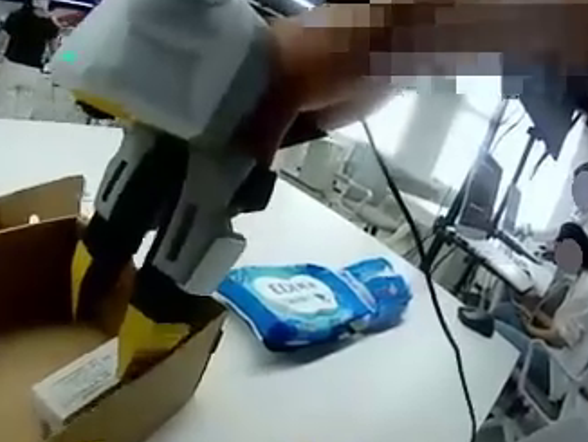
Can you estimate how far the soft blue pack at (314, 302) is from the long white carton at (78, 383), in mm?
Answer:
288 millimeters
Is the camera more than 920 millimeters away from the soft blue pack at (314, 302)?
Answer:
no
Tell me the distance between the camera and the long white carton at (78, 383). Measure in mm.
Answer:
158 millimeters
Is the point at (365, 31) less than 340 millimeters out from the lens?
Answer:
yes
Checking: how far is the point at (334, 100) from my camera right now, in mm?
Answer:
172 millimeters
what's the real distance the point at (248, 74) to the point at (44, 56)
Measure in mm.
Answer:
2843 millimeters
